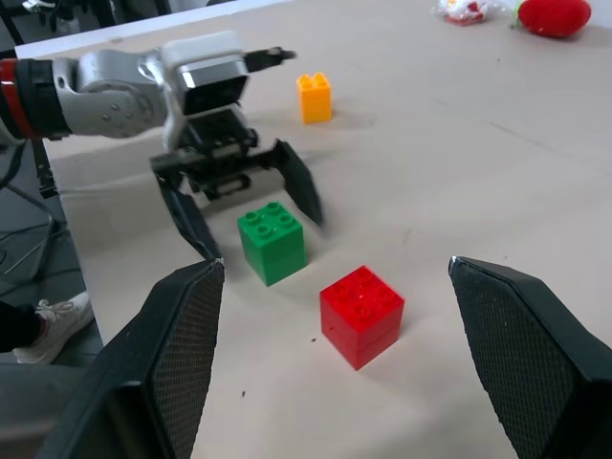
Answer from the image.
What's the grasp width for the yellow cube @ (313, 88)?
0.031 m
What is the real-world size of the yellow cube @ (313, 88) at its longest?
0.045 m
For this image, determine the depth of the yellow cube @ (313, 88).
0.374 m
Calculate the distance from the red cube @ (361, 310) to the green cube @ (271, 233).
0.073 m
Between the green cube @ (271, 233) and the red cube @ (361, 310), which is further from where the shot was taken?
the green cube
